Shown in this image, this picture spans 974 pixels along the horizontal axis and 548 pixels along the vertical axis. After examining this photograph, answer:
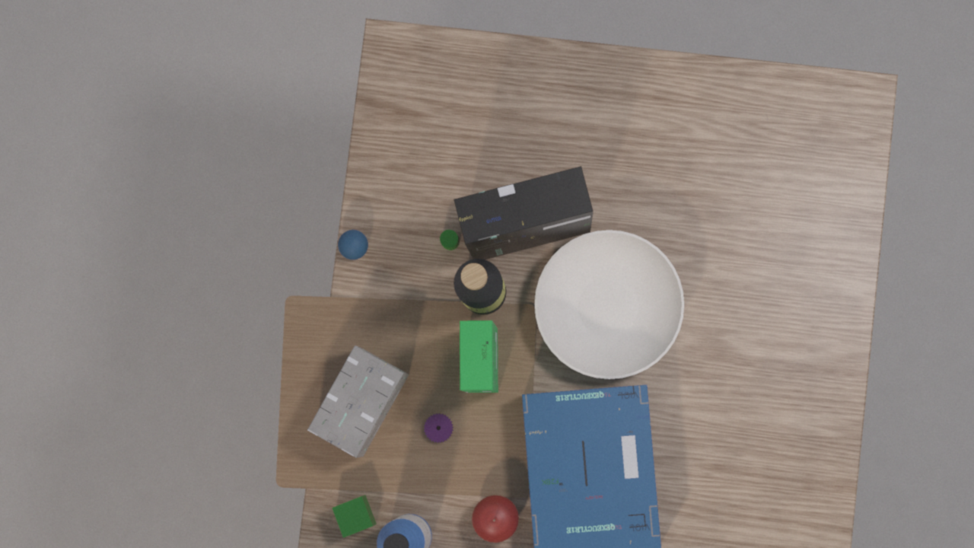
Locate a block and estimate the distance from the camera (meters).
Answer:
[354,516], 2.051 meters

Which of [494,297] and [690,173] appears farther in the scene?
[690,173]

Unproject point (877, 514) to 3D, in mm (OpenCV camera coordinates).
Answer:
(723, 444, 2974)

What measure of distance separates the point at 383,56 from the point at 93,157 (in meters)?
1.146

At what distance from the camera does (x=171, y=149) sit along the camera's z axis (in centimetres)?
310.1

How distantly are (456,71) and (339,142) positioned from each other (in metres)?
0.977

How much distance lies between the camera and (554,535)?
2015mm

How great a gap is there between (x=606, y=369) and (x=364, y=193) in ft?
1.299

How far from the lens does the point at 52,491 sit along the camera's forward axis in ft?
10.010

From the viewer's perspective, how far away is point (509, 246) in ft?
6.667

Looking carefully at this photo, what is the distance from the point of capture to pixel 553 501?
2.019m

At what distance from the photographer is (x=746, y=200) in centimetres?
210.6

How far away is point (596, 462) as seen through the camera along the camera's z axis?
202.1 centimetres

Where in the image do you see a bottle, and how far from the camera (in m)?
(480, 286), 1.877 m

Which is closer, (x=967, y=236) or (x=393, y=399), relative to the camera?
(x=393, y=399)

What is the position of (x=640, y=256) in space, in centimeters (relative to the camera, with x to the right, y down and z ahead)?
(19.9, -2.3, 208.2)

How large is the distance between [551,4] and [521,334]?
1160mm

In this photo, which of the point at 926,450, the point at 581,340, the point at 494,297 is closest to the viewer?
the point at 494,297

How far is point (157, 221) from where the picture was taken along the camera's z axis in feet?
10.136
